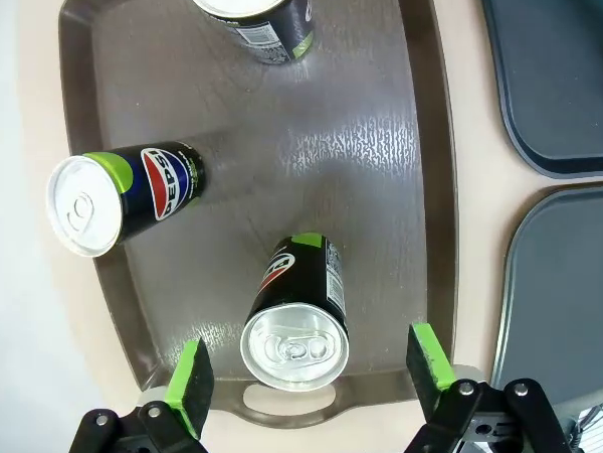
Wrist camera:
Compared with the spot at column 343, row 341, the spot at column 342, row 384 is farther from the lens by 0.141 metres.
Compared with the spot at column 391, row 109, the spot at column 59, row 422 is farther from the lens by 0.145 metres.
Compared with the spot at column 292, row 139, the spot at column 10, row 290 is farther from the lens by 0.071 metres.
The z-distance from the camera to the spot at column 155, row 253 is 0.289 metres.
